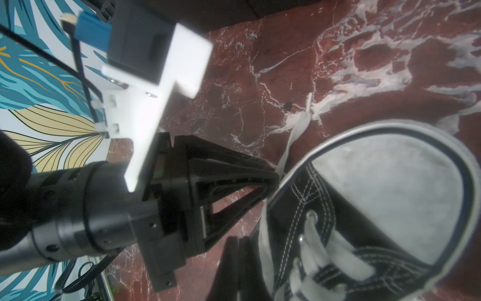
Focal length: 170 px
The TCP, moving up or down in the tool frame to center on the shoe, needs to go 1.3 centimetres up.
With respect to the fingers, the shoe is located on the right.
